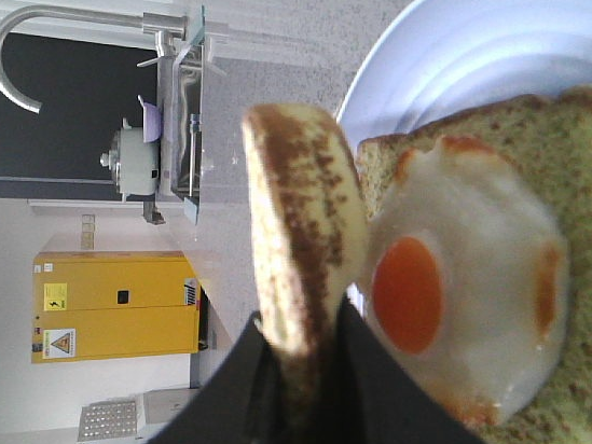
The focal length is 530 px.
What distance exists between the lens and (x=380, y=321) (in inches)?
7.61

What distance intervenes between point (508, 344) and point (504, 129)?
57 mm

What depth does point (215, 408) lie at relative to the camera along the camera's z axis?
7.7 centimetres

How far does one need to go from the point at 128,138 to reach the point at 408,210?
181.4cm

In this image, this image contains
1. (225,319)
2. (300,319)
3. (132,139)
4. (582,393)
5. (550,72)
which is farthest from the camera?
(132,139)

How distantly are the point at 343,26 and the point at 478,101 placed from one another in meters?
0.17

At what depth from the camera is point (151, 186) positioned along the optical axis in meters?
1.92

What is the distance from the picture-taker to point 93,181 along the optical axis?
78.35 inches

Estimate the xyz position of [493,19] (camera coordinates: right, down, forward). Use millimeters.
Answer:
(60, -62, 161)

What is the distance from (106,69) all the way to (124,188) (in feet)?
1.45

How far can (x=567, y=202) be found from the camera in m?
0.12

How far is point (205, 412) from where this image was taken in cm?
7.6

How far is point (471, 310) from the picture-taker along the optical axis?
0.15m

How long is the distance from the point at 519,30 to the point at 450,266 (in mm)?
72

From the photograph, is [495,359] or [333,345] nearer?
[333,345]

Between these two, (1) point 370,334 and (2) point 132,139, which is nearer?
(1) point 370,334

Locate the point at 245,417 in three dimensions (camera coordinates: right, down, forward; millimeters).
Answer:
(-7, 27, 74)

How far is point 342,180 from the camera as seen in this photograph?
0.10 metres

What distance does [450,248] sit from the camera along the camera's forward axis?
157mm

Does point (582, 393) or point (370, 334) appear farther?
point (582, 393)

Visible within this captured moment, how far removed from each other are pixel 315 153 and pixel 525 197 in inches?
2.51

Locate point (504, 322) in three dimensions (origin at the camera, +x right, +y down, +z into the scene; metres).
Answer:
(0.052, 0.025, 0.134)

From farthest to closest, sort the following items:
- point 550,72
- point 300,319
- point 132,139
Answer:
point 132,139, point 550,72, point 300,319
